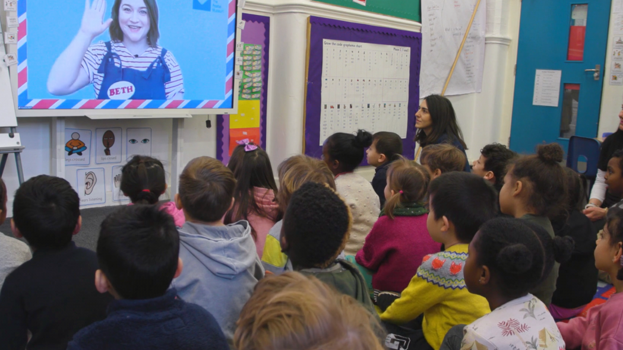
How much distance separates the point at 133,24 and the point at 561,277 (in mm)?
2745

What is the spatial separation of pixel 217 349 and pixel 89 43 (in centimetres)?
270

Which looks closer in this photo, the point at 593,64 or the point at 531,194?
the point at 531,194

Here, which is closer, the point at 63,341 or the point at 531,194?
the point at 63,341

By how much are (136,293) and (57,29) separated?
2556mm

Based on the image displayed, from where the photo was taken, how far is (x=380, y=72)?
4.83 metres

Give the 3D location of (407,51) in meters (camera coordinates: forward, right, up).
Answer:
(5.04, 0.90, 1.16)

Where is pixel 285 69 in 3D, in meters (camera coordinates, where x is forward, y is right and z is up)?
(4.12, -0.20, 0.81)

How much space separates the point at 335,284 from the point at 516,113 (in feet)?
17.1

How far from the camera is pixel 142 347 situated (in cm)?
89

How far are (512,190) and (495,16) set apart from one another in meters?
4.30

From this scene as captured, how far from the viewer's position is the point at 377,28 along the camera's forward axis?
474cm

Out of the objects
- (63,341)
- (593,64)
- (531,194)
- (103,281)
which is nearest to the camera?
(103,281)

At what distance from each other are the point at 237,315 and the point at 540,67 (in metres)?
5.21

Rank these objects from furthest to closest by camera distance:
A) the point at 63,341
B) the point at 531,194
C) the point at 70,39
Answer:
the point at 70,39 > the point at 531,194 > the point at 63,341

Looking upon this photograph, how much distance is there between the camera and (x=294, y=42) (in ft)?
13.4

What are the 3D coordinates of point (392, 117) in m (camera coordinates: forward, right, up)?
(5.03, 0.76, 0.54)

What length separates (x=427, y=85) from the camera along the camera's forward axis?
5.35m

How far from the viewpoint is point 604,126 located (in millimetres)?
5210

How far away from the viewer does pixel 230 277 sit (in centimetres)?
133

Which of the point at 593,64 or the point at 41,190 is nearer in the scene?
the point at 41,190

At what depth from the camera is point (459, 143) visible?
3.34 metres

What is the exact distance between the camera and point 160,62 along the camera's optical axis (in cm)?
346
